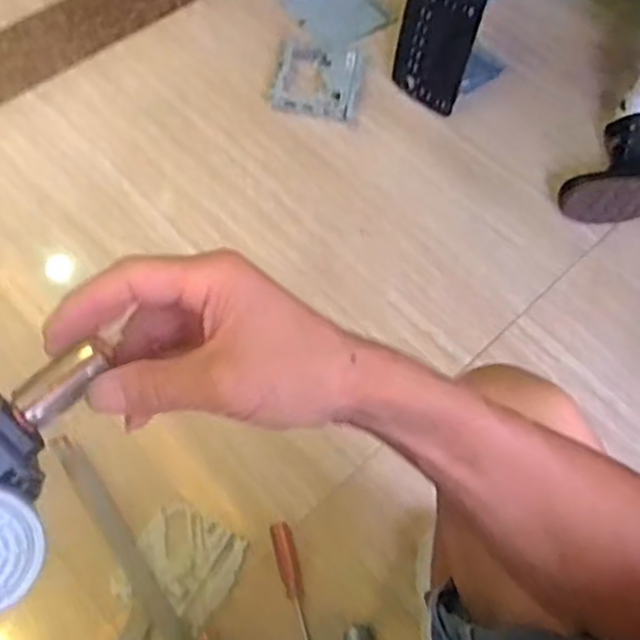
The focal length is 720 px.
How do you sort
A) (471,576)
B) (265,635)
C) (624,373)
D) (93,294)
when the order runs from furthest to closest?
(624,373) → (265,635) → (471,576) → (93,294)

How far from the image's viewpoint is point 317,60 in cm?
113.7

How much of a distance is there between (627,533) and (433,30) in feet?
2.79

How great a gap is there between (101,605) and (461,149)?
0.79 m

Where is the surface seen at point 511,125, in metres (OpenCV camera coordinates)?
(0.291, -0.295, 1.100)

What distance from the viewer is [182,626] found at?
0.75 meters

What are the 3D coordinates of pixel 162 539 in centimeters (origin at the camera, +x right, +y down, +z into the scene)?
(-17.5, 24.4, 79.5)

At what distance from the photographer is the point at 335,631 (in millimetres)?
763

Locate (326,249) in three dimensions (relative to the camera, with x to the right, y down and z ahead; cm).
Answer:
(0.9, -9.7, 99.2)

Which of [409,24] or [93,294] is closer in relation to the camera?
[93,294]

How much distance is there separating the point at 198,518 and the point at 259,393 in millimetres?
539

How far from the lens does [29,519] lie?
0.31 meters

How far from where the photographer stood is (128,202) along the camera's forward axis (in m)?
1.02

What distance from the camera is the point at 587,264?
1.00m

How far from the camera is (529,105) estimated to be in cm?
111.0

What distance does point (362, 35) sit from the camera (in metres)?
1.17

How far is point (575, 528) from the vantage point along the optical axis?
0.35 m

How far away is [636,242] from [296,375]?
0.83 meters

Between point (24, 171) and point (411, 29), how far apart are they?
23.20 inches

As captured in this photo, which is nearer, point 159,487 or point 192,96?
point 159,487

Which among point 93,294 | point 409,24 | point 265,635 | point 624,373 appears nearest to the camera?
point 93,294

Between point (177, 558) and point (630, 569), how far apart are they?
1.810 ft
